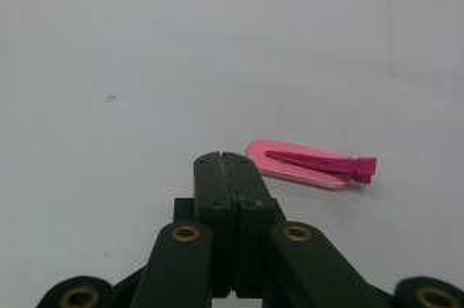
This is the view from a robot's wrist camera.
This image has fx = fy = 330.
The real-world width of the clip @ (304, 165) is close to 1.6 centimetres.
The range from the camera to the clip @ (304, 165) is 14.2 centimetres.
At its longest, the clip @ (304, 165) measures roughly 5.1 centimetres.
